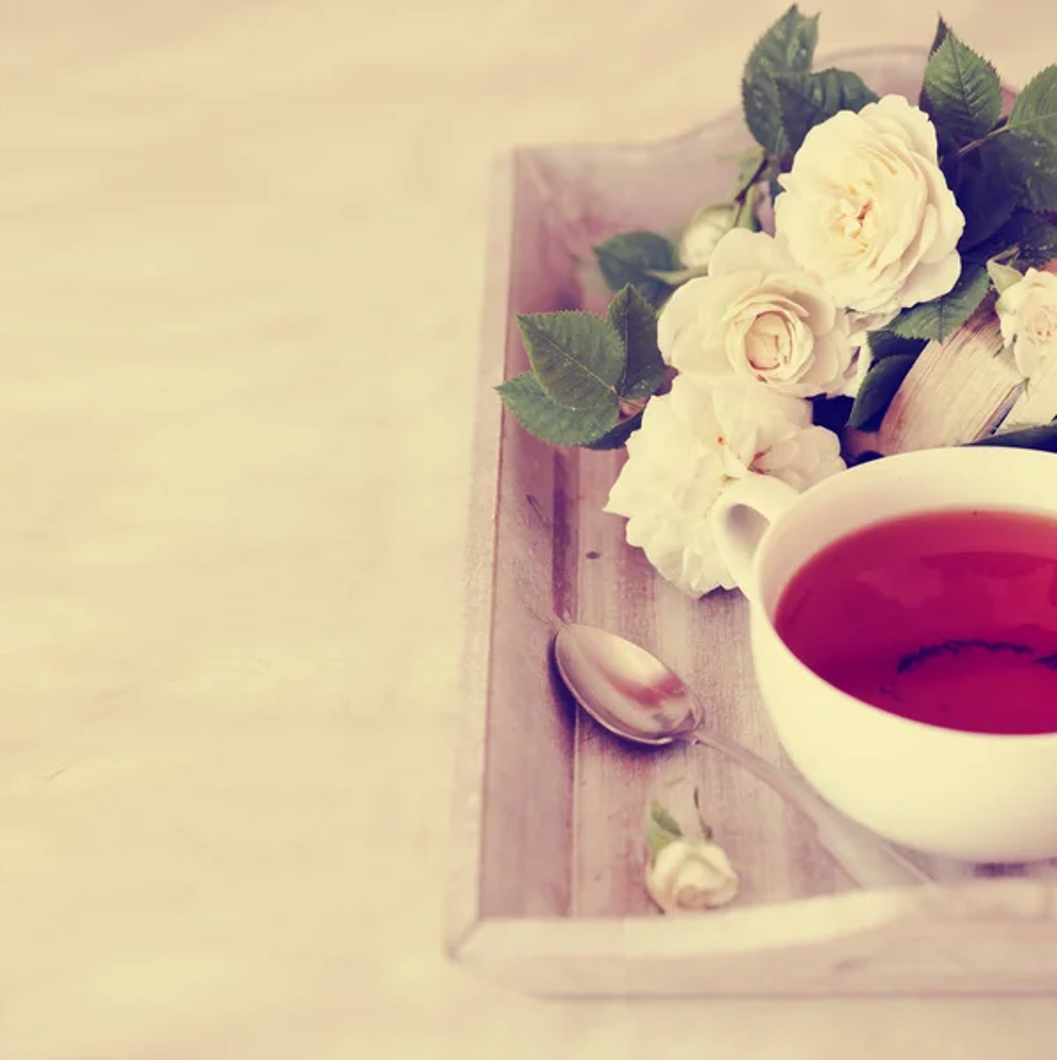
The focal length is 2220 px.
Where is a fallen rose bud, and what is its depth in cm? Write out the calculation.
Position in the image: (691, 877)
Endpoints: (646, 877), (737, 877)
Span in pixels = 737 - 646 = 91 px
Real span ≈ 2.2 cm
Distance from the camera = focal length × real span / span in pixels = 2220 × 2.2 / 91 = 53.7 cm
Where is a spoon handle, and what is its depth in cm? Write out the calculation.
Position in the image: (826, 822)
Endpoints: (697, 730), (920, 884)
Span in pixels = √((920 - 697)² + (884 - 730)²) = 271 px
Real span ≈ 6.6 cm
Distance from the camera = focal length × real span / span in pixels = 2220 × 6.6 / 271 = 54.1 cm
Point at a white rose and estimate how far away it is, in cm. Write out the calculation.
Position in the image: (709, 463)
Endpoints: (628, 541), (796, 398)
Span in pixels = √((796 - 628)² + (541 - 398)²) = 221 px
Real span ≈ 5.9 cm
Distance from the camera = focal length × real span / span in pixels = 2220 × 5.9 / 221 = 59.3 cm
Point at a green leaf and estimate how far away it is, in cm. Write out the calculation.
Position in the image: (554, 414)
Endpoints: (497, 389), (605, 433)
Span in pixels = √((605 - 497)² + (433 - 389)²) = 117 px
Real span ≈ 3.3 cm
Distance from the camera = focal length × real span / span in pixels = 2220 × 3.3 / 117 = 62.6 cm
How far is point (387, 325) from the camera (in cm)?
80.4
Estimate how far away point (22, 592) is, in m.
0.698
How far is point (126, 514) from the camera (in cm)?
72.4
